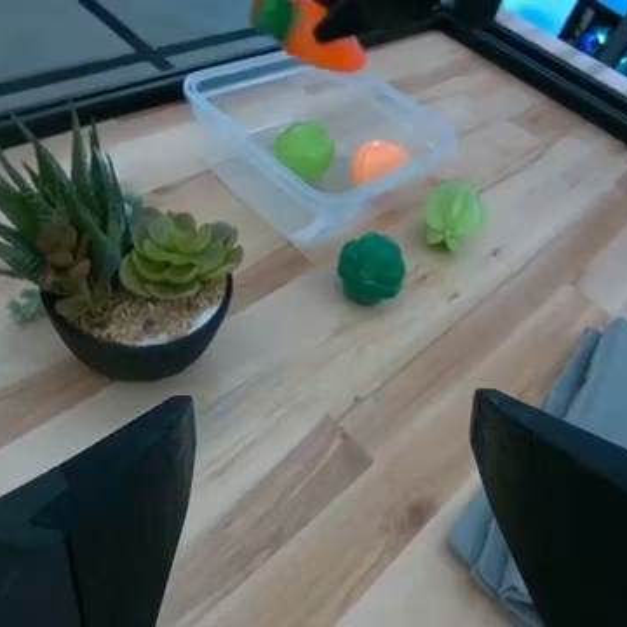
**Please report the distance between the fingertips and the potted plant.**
20.2 cm

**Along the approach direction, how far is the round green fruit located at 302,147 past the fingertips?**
37.4 cm

